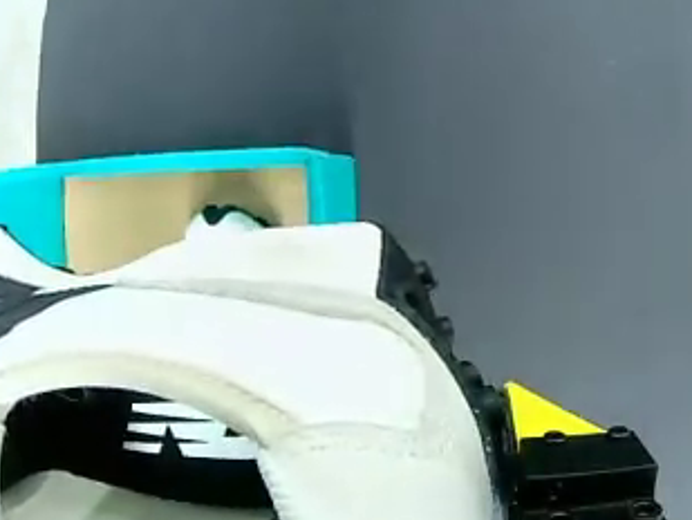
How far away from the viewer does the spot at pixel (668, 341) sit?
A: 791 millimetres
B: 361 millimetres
B
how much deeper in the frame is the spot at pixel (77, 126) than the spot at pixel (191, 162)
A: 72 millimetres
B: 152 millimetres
B
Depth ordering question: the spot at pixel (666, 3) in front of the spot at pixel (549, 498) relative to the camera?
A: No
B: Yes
A
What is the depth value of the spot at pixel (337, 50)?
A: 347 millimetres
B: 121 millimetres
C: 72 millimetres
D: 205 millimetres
A
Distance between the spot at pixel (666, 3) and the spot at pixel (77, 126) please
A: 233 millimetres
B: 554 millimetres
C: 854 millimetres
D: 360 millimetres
B
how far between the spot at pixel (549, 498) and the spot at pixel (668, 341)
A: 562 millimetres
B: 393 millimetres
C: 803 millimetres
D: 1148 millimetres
B
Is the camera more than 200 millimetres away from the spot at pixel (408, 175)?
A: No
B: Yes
B
